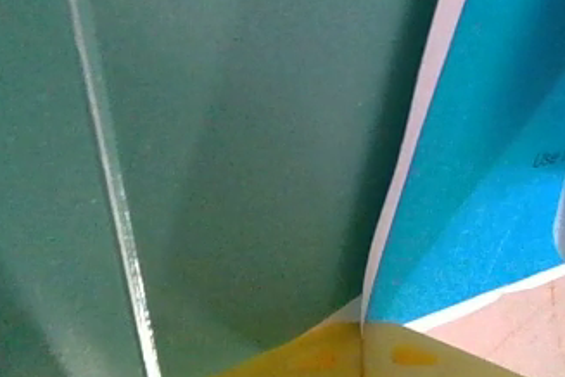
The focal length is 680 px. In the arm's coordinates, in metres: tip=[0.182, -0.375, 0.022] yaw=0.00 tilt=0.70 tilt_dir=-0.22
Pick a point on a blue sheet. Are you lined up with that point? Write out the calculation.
Blue sheet: at (541, 73)
Spot straight below the gripper: (348, 343)
Error right in the picture ≈ 0.034 m
Error up in the picture ≈ 0.032 m
Picture right, in the arm's axes = (cos(yaw), sin(yaw)) = (cos(0.00), sin(0.00)) = (1.000, 0.000)
Picture up, in the arm's axes = (-sin(yaw), cos(yaw)) = (0.000, 1.000)
Move = error right * picture right + error up * picture up = 0.034 * (1.000, 0.000) + 0.032 * (0.000, 1.000) = (0.034, 0.032) m
New position = tip + move = (0.182, -0.375) + (0.034, 0.032) = (0.216, -0.343) m
Length of the move = sqrt(0.034^2 + 0.032^2) = 0.047 m
Lined up (within 0.02 m)? 0.047 >= 0.02, so no
